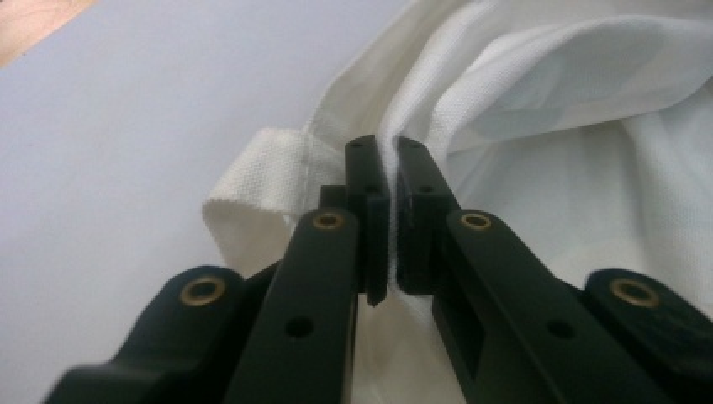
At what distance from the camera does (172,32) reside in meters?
0.250

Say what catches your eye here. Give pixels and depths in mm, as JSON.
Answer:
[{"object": "white hem", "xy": [545, 110], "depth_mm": 171}]

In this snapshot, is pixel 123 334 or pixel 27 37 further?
pixel 27 37

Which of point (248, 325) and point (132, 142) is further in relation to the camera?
point (132, 142)

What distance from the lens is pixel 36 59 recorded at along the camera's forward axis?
24.4cm

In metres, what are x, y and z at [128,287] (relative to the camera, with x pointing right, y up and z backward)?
(-0.112, -0.042, -0.178)

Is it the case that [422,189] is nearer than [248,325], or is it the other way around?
[248,325]

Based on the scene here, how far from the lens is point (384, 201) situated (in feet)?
0.289

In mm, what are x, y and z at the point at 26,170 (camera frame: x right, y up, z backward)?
(-190, 18, -208)

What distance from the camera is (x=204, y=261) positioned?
0.182 m

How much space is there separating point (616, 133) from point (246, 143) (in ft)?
0.651

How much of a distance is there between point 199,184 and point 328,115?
9.8 centimetres

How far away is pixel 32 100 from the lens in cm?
22.9

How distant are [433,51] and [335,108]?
0.043 meters

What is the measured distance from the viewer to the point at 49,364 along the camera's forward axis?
0.164 metres

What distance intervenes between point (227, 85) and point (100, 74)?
0.286 feet

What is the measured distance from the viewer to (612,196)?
6.85 inches

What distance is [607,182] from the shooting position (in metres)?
0.177
